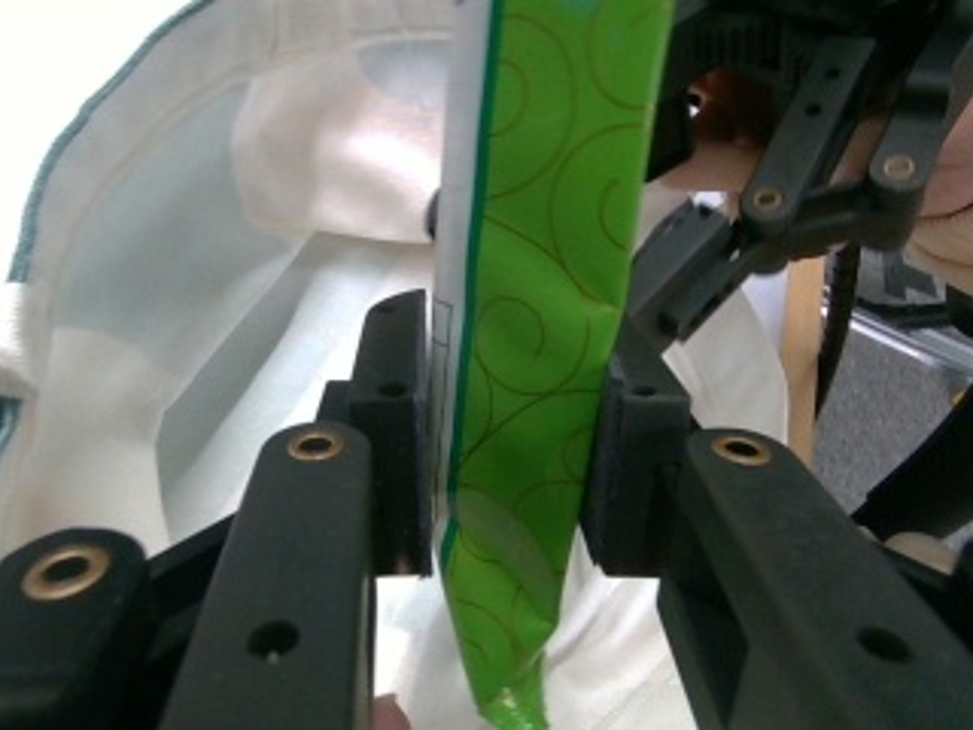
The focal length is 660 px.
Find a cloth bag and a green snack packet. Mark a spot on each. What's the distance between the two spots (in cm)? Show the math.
Cloth bag: pixel (238, 180), depth ≈ 26.3 cm
Green snack packet: pixel (557, 71), depth ≈ 7.4 cm
Gap across the image ≈ 10.4 cm
Depth gap = 26.3 - 7.4 = 18.9 cm
Straight-line distance = √(gap across the image² + depth gap²) = √(10.4² + 18.9²) = 21.6 cm
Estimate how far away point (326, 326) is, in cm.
28.8
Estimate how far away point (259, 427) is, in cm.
25.6
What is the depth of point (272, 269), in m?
0.265
